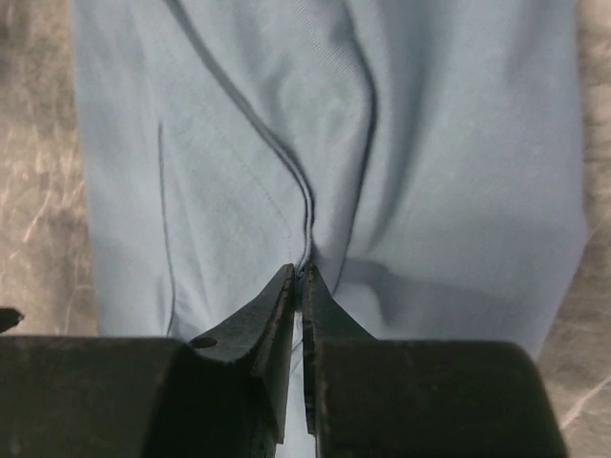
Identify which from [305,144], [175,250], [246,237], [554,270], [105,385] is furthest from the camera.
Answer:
[175,250]

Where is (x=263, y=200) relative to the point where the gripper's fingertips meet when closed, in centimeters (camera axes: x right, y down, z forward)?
(-1.8, -3.1, 2.8)

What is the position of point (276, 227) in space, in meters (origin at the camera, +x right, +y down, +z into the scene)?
(-0.018, 0.000, 0.179)

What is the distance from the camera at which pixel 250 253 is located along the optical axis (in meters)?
0.191

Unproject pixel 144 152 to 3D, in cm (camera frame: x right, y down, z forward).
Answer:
(-9.7, -4.3, 21.5)

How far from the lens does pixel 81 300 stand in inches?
12.02

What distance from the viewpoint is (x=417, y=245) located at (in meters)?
0.148

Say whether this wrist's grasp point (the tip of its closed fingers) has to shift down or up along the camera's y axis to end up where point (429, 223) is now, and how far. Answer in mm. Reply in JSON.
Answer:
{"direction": "up", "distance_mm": 20}

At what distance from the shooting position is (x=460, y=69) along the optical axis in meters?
0.124

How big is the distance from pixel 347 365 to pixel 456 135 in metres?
0.117

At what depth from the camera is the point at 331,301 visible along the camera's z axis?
0.103 m

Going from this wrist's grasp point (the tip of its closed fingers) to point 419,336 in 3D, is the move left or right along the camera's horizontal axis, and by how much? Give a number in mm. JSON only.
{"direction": "right", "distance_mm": 50}

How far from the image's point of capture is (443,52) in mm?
126

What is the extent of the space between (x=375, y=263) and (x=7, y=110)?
1.068 ft

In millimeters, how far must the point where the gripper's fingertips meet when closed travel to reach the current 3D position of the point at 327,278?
25

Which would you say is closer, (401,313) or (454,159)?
(454,159)

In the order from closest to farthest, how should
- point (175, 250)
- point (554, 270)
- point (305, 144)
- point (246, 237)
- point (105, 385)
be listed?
point (105, 385), point (554, 270), point (305, 144), point (246, 237), point (175, 250)

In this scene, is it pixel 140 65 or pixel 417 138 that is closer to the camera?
pixel 417 138

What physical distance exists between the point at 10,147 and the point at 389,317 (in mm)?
339

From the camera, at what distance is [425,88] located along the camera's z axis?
0.132 meters

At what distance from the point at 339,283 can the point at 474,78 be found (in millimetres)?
99

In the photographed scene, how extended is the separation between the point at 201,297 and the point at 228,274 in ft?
0.107

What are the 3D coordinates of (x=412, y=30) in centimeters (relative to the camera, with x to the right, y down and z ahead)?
(3.4, -6.7, 12.7)

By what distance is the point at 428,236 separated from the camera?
145 millimetres

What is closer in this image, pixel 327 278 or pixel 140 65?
pixel 327 278

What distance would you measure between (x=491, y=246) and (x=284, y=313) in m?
0.084

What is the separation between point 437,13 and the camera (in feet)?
0.399
